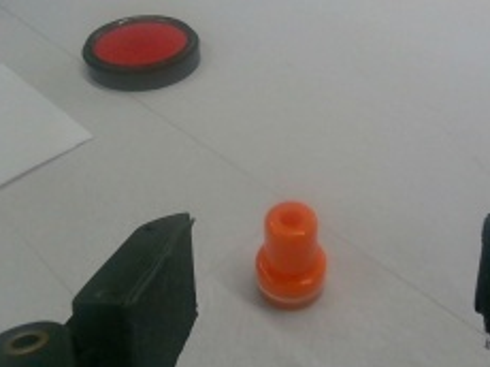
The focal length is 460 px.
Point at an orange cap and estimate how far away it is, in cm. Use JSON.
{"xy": [290, 261], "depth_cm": 15.8}
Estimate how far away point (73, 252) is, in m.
0.190
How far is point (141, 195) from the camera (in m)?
0.212
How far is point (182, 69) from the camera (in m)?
0.271
